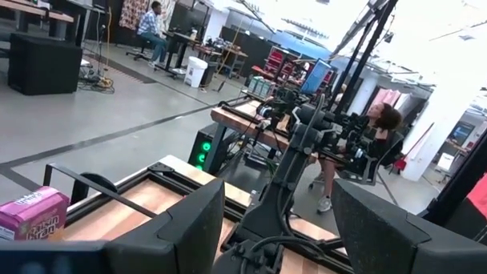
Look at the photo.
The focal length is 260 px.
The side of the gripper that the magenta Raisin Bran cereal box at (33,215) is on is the left.
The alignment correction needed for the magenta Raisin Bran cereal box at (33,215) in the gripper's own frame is 282mm to the left and 129mm down.
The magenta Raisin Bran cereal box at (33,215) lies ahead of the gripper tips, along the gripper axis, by 165mm.
